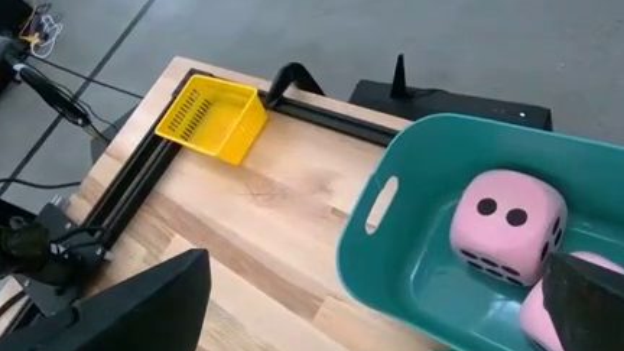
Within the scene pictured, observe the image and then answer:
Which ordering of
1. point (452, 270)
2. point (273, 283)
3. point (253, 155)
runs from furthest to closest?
point (253, 155) > point (273, 283) > point (452, 270)

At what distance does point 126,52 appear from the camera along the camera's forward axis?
2.88 meters

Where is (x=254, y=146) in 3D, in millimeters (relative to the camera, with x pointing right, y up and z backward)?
(-83, 42, -700)

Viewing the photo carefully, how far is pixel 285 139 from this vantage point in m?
0.68

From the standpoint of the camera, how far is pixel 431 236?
497 millimetres

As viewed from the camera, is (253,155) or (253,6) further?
(253,6)

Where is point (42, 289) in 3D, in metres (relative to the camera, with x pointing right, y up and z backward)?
(-0.409, -0.174, -0.725)

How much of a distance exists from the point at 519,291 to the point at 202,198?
451 mm

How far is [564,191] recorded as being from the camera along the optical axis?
41.3cm

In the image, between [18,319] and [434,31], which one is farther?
[434,31]

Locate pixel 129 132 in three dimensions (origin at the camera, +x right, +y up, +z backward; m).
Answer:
(-0.329, 0.078, -0.867)

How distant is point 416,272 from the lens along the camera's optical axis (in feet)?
1.60

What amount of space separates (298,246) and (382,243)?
0.15 m

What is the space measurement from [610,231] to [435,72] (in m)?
1.41

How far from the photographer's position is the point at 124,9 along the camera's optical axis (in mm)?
3158

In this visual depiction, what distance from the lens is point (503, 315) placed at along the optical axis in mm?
426

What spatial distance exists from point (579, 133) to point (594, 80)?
0.670ft

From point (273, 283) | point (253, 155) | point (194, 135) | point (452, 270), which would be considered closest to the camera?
point (452, 270)

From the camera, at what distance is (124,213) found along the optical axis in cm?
74.5

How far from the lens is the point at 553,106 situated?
1463 millimetres

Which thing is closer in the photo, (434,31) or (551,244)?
(551,244)

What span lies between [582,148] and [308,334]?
0.33 metres

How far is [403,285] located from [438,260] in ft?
0.15
